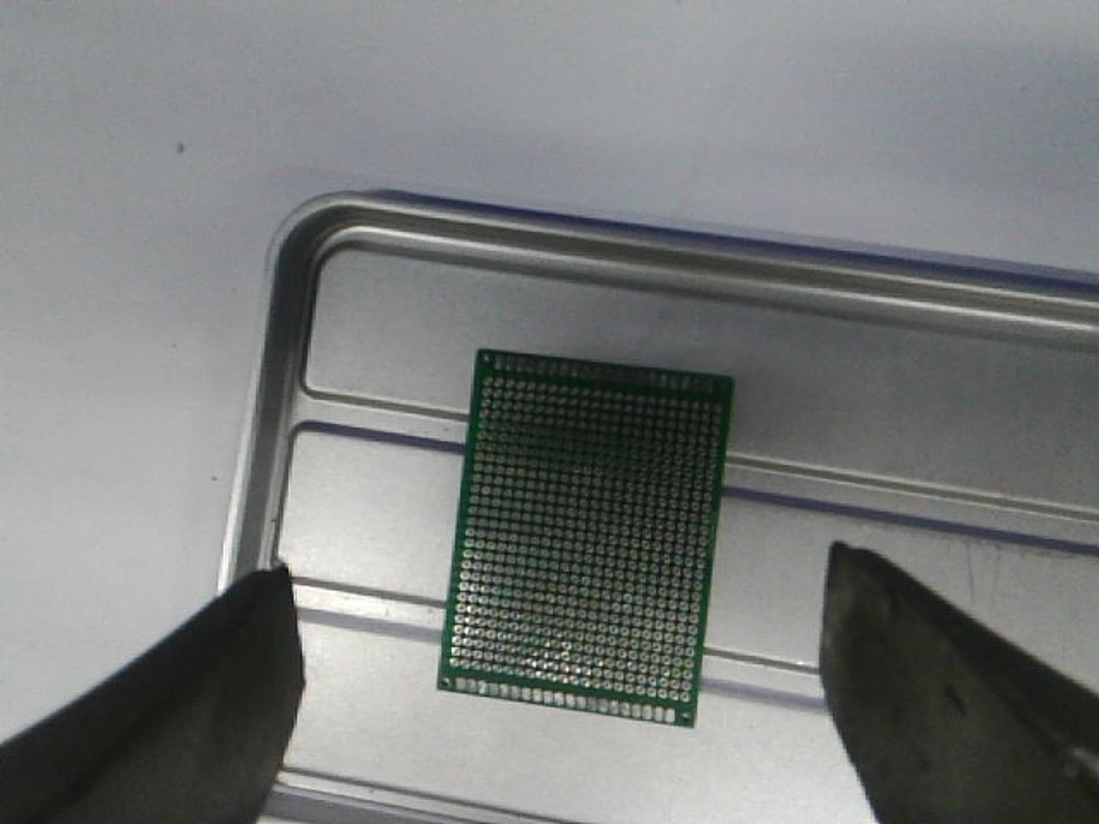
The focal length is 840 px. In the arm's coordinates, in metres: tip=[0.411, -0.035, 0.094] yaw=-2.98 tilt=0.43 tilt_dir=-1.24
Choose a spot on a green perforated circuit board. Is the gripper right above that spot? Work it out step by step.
Green perforated circuit board: pixel (577, 599)
Where the gripper would land: (590, 550)
Offset right in the image ≈ -0.004 m
Offset up in the image ≈ -0.012 m
Image right, in the arm's axes = (cos(yaw), sin(yaw)) = (cos(-2.98), sin(-2.98)) = (-0.987, -0.161)
Image up, in the arm's axes = (-sin(yaw), cos(yaw)) = (0.161, -0.987)
Move = offset right × image right + offset up × image up = -0.004 × (-0.987, -0.161) + (-0.012) × (0.161, -0.987) = (0.002, 0.012) m
New position = tip + move = (0.411, -0.035) + (0.002, 0.012) = (0.413, -0.023) m
Distance to move = √(0.002² + 0.012²) = 0.012 m
Lined up (within 0.02 m)? 0.012 < 0.02, so yes
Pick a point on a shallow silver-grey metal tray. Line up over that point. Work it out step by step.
Shallow silver-grey metal tray: pixel (917, 399)
Where the gripper would land: (590, 550)
Offset right in the image ≈ 0.074 m
Offset up in the image ≈ 0.033 m
Image right, in the arm's axes = (cos(yaw), sin(yaw)) = (cos(-2.98), sin(-2.98)) = (-0.987, -0.161)
Image up, in the arm's axes = (-sin(yaw), cos(yaw)) = (0.161, -0.987)
Move = offset right × image right + offset up × image up = 0.074 × (-0.987, -0.161) + 0.033 × (0.161, -0.987) = (-0.068, -0.044) m
New position = tip + move = (0.411, -0.035) + (-0.068, -0.044) = (0.343, -0.079) m
Distance to move = √((-0.068)² + (-0.044)²) = 0.081 m
Lined up before moving (within 0.02 m)? 0.081 ≥ 0.02, so no
